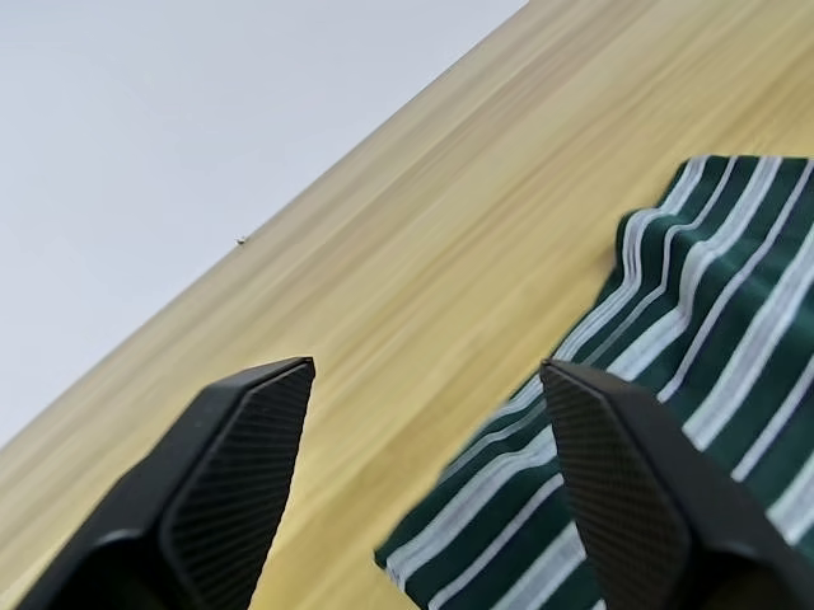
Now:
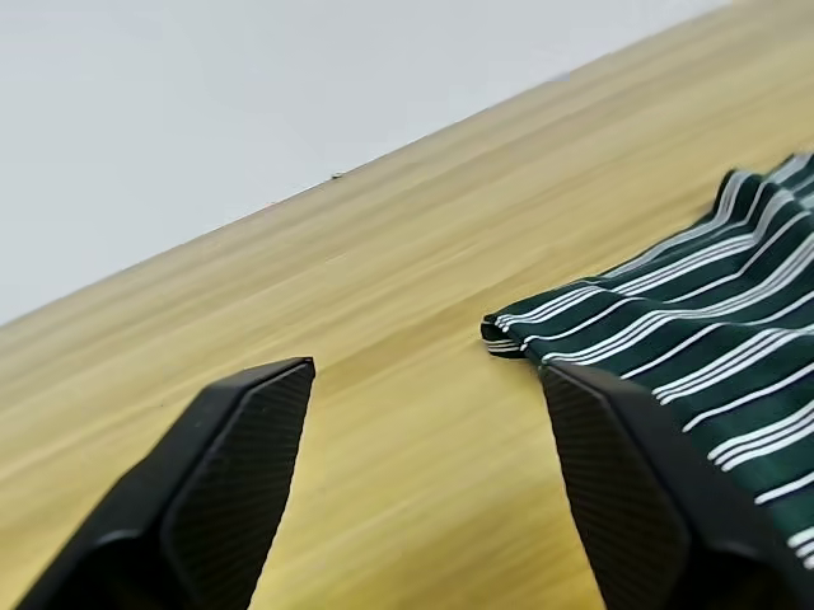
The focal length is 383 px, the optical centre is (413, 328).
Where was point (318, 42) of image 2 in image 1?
[166, 108]
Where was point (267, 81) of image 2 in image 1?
[122, 170]
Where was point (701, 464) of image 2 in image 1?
on the gripper
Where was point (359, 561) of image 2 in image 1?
out of view
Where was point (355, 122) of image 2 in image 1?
[242, 181]
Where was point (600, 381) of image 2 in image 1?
on the gripper
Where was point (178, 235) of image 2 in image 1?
[82, 363]
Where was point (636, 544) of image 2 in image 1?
on the gripper
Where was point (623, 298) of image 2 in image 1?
hidden
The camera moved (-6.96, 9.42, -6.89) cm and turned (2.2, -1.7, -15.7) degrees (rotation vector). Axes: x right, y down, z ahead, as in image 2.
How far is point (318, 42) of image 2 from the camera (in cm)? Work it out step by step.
Same point in image 1: (166, 108)
Lens distortion: small
With the camera's turn undone = (166, 108) rotated by (-2.2, 1.7, 15.7) degrees = (251, 76)
Disparity in x = 251 - 318 = -67 px
Pixels from centre = 251 - 413 = -162 px
Depth = (focal length * move right - pixels from centre * move ahead) / disparity = (383 * (-6.96) - (-162) * (-6.89)) / (-67) = (-2665.68 - 1116.18) / (-67) = -3781.86 / (-67) = 56.4 cm
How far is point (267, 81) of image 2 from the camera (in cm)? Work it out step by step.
Same point in image 1: (122, 170)
Lens distortion: small
With the camera's turn undone = (122, 170) rotated by (-2.2, 1.7, 15.7) degrees = (194, 122)
Disparity in x = 194 - 267 = -73 px
Pixels from centre = 194 - 413 = -219 px
Depth = (focal length * move right - pixels from centre * move ahead) / disparity = (383 * (-6.96) - (-219) * (-6.89)) / (-73) = (-2665.68 - 1508.91) / (-73) = -4174.59 / (-73) = 57.2 cm
